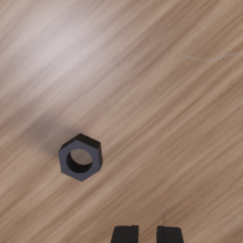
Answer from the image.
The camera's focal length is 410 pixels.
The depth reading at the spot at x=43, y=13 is thirteen centimetres.
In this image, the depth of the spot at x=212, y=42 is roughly thirteen centimetres.
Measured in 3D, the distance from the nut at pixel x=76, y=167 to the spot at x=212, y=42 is six centimetres.
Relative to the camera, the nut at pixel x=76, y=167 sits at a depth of fourteen centimetres.
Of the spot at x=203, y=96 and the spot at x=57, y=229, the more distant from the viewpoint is the spot at x=57, y=229.
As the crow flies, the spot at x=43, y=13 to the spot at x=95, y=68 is two centimetres.
